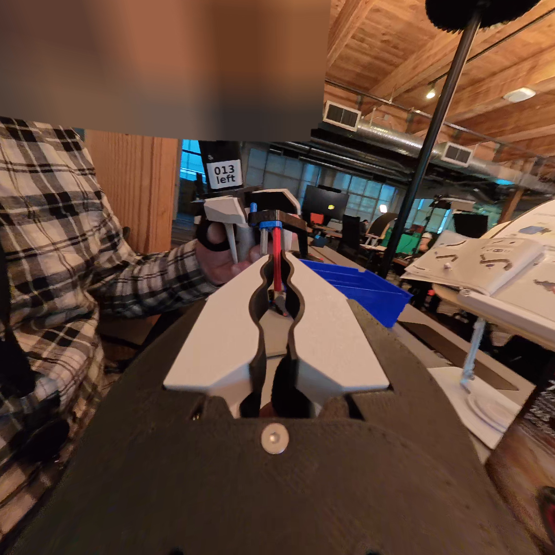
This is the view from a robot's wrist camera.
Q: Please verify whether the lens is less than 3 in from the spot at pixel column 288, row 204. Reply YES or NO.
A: NO
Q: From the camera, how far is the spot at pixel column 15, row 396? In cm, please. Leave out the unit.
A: 17.4
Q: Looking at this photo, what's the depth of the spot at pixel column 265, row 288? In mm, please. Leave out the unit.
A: 104
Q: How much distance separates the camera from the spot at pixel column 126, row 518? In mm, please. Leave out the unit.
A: 39
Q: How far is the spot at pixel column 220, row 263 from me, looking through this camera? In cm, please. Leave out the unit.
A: 28.9
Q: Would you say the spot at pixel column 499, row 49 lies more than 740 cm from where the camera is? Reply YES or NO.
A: NO
